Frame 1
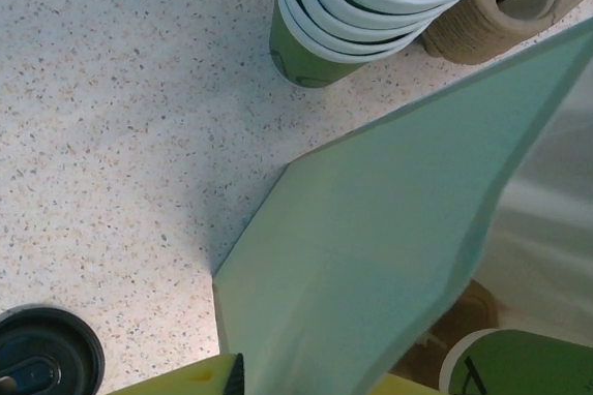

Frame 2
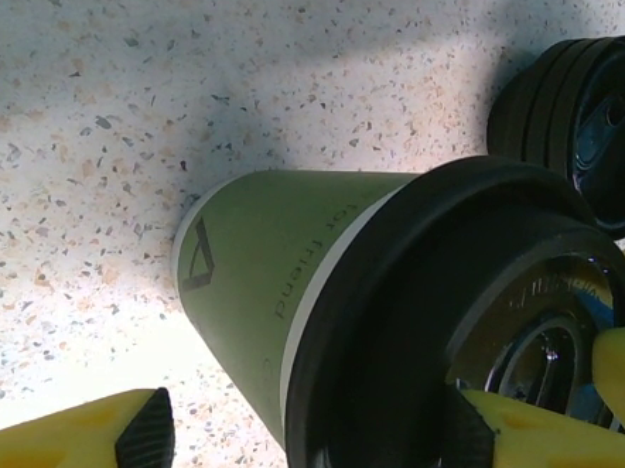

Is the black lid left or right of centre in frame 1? left
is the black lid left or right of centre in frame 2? right
